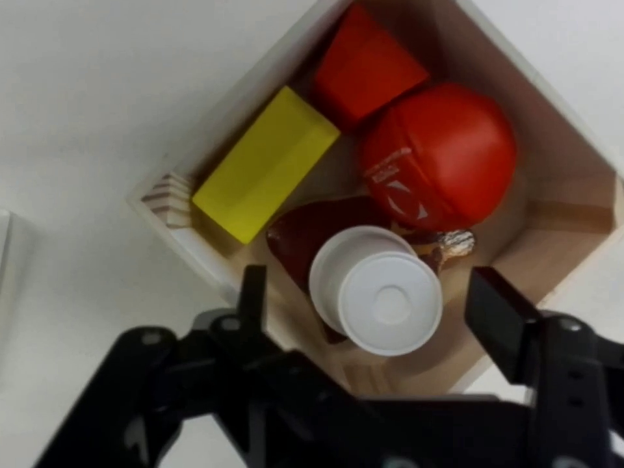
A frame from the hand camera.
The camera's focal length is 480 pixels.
Query: How far away does the yellow block at [267, 166] sit from the point where this was shot?
Result: 7.5 inches
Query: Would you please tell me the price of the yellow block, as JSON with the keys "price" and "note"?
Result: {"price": null, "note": "I'm sorry, the price can't be told from the photo."}
Query: When you look at this photo, can you tell me which of the two, the surface at [189, 294] or the point at [445, 156], is positioned farther away from the camera that took it?
Result: the surface at [189, 294]
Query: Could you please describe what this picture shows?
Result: A black gripper is above an open box holding a yellow block, a red block, a rounded red item, a white plastic pod or cup and a shiny dark reddish-brown item.
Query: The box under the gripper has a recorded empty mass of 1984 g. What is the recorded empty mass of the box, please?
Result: 1984 g
Query: Is the separation between the surface at [587, 84] and the camera under 4.7 inches? (Y/N)
Result: N
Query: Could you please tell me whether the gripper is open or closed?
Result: It is open.
Query: How far is the surface at [587, 84] away from the yellow block at [267, 166]?
Result: 6.2 inches
